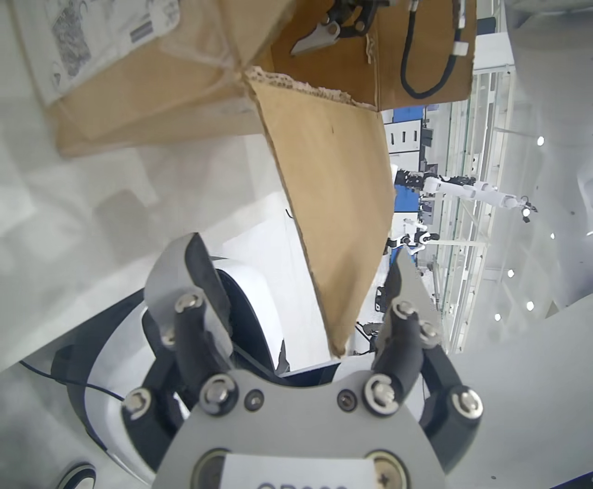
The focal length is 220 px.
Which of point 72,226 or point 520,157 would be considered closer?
point 72,226

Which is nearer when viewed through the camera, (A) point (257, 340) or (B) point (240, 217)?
(B) point (240, 217)

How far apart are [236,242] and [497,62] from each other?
716.7 cm

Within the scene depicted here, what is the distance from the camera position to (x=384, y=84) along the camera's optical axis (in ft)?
0.878

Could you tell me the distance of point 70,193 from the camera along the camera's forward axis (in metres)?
0.144

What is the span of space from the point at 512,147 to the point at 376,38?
8436 millimetres

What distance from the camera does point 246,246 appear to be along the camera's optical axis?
1.273 metres

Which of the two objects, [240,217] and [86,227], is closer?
[86,227]

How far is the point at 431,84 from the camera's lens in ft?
0.810

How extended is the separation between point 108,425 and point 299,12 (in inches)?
30.42

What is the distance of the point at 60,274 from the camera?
0.142 m

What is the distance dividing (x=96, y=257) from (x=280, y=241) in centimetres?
143.5

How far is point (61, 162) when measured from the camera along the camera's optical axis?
0.140 m

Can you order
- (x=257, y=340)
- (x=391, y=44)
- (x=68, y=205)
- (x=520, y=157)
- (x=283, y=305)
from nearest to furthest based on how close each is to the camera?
(x=68, y=205) < (x=391, y=44) < (x=257, y=340) < (x=283, y=305) < (x=520, y=157)

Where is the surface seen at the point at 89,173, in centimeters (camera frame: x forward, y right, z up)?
(15.3, -15.7, 5.2)

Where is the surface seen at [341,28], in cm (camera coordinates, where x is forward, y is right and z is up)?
(20.0, 3.7, 20.6)

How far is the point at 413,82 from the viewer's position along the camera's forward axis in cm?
25.3

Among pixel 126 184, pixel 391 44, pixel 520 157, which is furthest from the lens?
pixel 520 157

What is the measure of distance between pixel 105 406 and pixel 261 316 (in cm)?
44.8

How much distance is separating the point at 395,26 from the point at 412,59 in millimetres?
44

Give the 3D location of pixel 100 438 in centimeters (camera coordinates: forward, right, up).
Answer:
(40.4, -41.0, -39.3)

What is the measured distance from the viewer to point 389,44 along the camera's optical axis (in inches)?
9.77

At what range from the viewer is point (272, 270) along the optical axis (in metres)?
1.523
